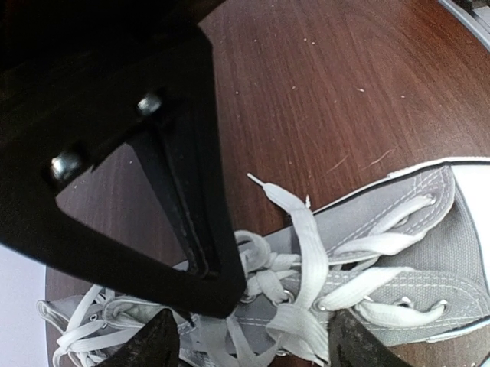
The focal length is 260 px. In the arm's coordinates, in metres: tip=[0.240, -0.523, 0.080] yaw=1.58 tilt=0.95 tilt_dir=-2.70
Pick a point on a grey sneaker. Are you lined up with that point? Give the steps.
Grey sneaker: at (395, 252)
Where the gripper would land if it went straight down: (260, 323)
Gap right in the picture ≈ 0.055 m
Gap up in the picture ≈ 0.024 m
Picture right, in the arm's axes = (cos(yaw), sin(yaw)) = (cos(1.58), sin(1.58)) = (-0.009, 1.000)
Picture up, in the arm's axes = (-sin(yaw), cos(yaw)) = (-1.000, -0.009)
Move = gap right × picture right + gap up × picture up = 0.055 × (-0.009, 1.000) + 0.024 × (-1.000, -0.009) = (-0.024, 0.055) m
New position = tip + move = (0.240, -0.523) + (-0.024, 0.055) = (0.216, -0.468) m
Length of the move = √((-0.024)² + 0.055²) = 0.060 m
Lined up (within 0.02 m)? 0.060 ≥ 0.02, so no
